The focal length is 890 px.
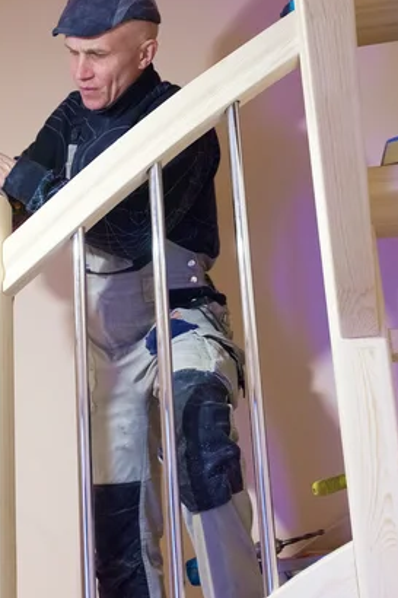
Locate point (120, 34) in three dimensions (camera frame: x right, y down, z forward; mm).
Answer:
(-135, -453, 1507)

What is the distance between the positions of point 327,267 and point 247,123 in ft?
4.05

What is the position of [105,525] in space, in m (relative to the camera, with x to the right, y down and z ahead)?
(-0.15, 0.35, 1.41)

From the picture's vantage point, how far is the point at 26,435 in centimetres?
192

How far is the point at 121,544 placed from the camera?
1.40 metres

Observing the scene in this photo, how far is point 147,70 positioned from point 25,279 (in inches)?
26.9

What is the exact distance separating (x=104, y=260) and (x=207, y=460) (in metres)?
0.44

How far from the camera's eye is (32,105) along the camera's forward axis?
2084mm

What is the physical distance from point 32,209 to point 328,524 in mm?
960

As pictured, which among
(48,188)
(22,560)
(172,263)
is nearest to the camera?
(48,188)

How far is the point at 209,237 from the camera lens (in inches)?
59.2

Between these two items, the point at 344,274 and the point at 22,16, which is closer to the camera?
the point at 344,274

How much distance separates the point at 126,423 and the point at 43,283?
0.64 meters

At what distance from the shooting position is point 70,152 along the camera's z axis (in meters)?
1.59

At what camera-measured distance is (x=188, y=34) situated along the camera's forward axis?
81.8 inches

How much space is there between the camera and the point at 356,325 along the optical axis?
87 centimetres

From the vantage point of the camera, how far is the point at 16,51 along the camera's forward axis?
2124 mm

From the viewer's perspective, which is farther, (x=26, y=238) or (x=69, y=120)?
(x=69, y=120)

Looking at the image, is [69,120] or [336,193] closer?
[336,193]

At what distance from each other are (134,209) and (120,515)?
48cm

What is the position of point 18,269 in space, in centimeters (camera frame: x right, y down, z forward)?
(-20, -3, 100)

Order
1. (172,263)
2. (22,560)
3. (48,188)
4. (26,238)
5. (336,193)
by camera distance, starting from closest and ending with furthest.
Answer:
(336,193) < (26,238) < (48,188) < (172,263) < (22,560)

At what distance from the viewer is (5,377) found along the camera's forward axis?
3.27ft
